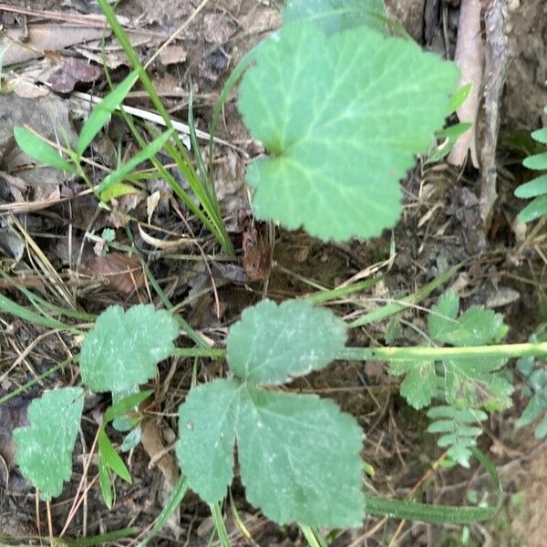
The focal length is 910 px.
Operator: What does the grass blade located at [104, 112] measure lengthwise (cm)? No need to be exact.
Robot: 5 cm
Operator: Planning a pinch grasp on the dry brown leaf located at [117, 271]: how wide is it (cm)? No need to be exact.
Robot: 2 cm
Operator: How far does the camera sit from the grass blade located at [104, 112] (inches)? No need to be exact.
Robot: 17 in
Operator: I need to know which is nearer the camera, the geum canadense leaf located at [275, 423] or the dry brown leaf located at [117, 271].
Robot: The geum canadense leaf
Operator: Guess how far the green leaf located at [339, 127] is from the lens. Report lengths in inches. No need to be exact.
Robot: 15 in
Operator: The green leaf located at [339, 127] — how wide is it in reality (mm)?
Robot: 90 mm
